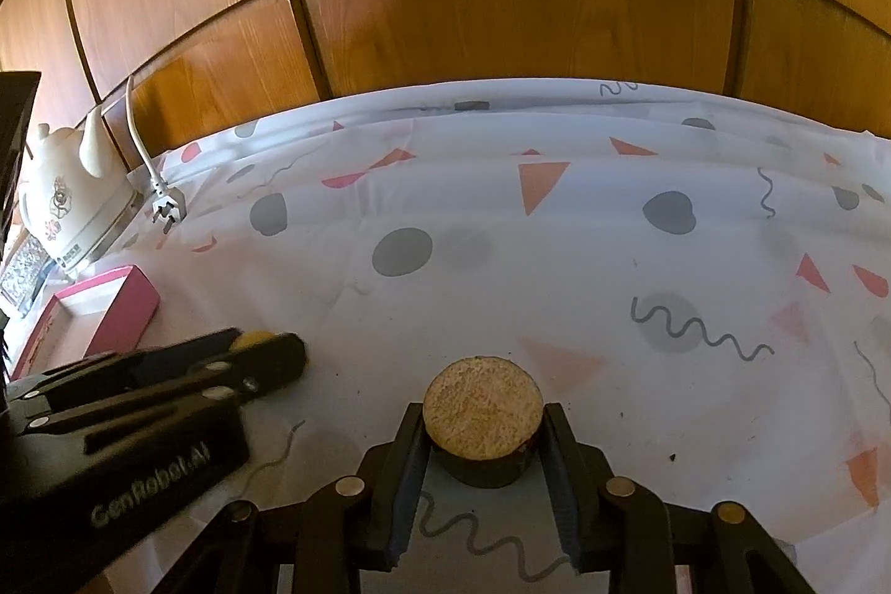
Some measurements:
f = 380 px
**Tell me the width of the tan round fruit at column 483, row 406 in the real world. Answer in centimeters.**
Probably around 3.4 cm.

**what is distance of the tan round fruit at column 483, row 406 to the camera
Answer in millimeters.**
Approximately 104 mm.

